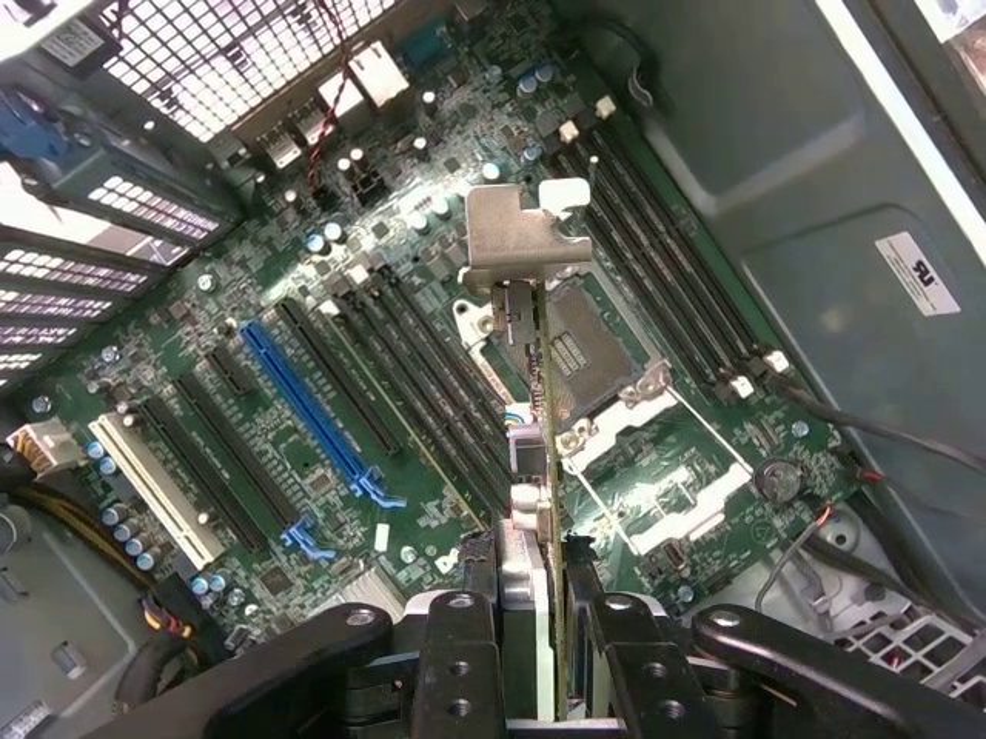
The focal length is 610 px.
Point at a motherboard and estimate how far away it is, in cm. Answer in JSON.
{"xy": [293, 419], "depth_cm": 29.5}
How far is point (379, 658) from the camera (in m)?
0.102
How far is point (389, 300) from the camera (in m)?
0.290
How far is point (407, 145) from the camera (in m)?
0.289
